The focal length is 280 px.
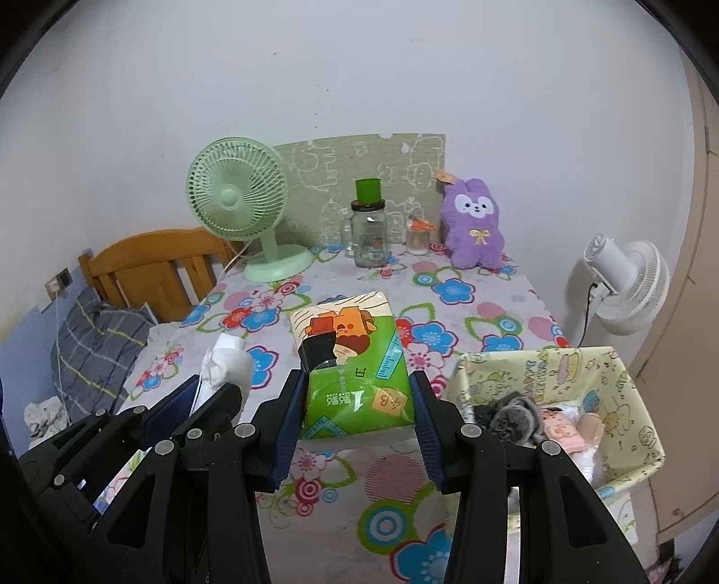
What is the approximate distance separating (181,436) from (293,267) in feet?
1.80

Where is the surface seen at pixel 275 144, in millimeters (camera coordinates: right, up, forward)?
(-203, 406, 580)

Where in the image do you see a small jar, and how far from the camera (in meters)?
(420,241), 0.616 meters

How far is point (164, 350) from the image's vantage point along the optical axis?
1.382ft

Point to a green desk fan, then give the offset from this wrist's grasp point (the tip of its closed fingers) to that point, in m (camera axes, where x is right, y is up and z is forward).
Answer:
[238,202], offset (-0.217, 0.229, 0.316)

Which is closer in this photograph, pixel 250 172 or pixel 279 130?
pixel 250 172

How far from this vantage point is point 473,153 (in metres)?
0.55

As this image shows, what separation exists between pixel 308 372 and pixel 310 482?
195mm

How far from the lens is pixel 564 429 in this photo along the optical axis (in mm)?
199

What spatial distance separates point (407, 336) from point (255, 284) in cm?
36.7

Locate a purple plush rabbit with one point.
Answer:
[474, 228]

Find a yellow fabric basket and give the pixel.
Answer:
(621, 377)

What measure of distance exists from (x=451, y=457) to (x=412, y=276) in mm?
503

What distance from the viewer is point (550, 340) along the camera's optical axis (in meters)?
0.36

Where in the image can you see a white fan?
[629,283]

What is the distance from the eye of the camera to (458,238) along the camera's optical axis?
0.55 metres

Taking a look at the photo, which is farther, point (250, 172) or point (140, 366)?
point (140, 366)

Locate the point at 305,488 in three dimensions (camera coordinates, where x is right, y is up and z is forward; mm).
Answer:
(-52, -181, 233)

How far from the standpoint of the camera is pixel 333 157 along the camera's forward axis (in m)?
0.60

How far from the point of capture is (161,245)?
0.73 meters

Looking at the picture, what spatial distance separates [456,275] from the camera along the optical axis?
54.4 centimetres

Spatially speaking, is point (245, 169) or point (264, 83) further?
point (264, 83)
